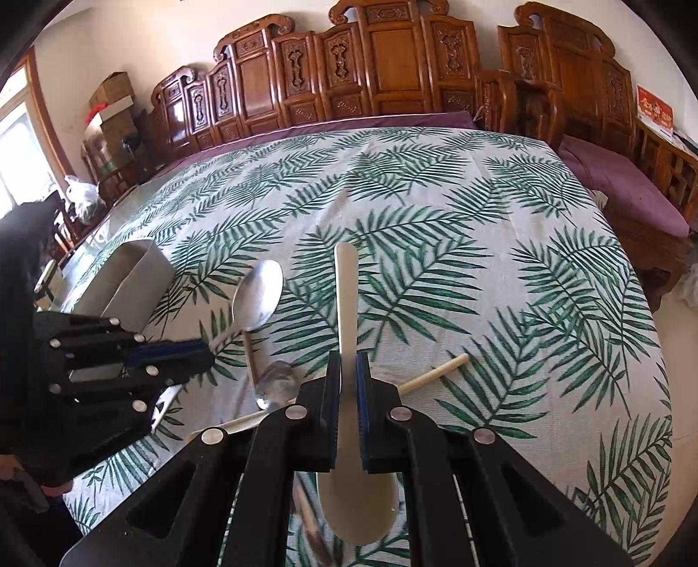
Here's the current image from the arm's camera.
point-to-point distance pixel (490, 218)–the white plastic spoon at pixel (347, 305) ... 20cm
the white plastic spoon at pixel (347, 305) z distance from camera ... 13cm
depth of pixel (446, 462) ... 6cm
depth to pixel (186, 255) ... 30cm
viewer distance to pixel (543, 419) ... 12cm
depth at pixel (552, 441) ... 11cm
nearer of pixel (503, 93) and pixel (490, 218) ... pixel (490, 218)
